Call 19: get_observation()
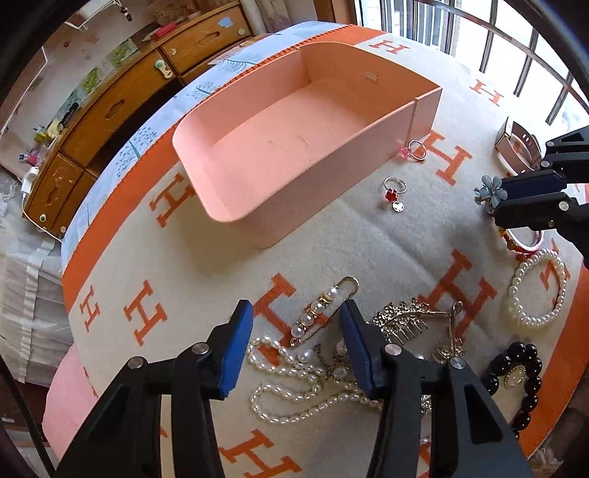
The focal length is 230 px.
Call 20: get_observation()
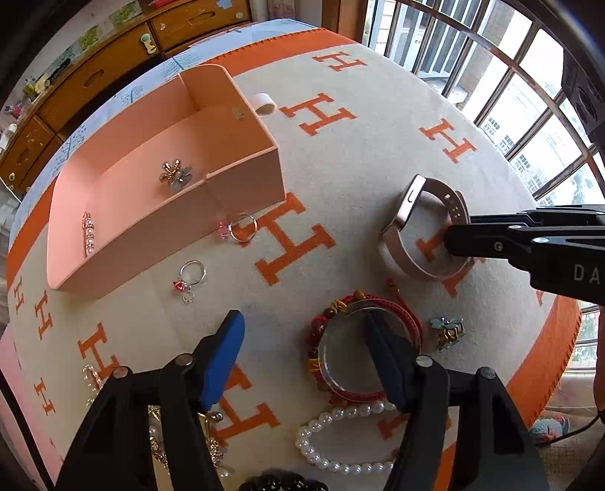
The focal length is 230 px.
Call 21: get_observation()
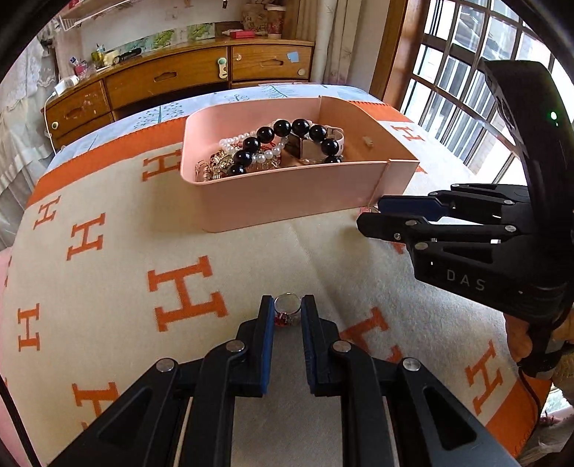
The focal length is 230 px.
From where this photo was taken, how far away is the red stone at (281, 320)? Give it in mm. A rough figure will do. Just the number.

119

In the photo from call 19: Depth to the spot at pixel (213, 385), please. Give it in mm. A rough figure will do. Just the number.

62

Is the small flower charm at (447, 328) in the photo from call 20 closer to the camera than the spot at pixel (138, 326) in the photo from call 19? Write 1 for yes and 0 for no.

1

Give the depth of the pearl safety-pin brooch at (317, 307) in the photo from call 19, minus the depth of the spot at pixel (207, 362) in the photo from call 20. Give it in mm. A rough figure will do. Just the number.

54

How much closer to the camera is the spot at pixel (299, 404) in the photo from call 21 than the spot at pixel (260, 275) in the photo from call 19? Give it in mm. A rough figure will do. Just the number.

50

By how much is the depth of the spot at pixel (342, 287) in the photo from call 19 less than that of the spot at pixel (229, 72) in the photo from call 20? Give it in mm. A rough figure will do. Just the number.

57

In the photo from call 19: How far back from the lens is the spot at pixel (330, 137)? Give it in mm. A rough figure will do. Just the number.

162

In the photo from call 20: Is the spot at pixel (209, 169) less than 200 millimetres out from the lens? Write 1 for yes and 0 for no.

1

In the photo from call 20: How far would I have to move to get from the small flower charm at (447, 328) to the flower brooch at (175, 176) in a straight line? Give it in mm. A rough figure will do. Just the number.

194

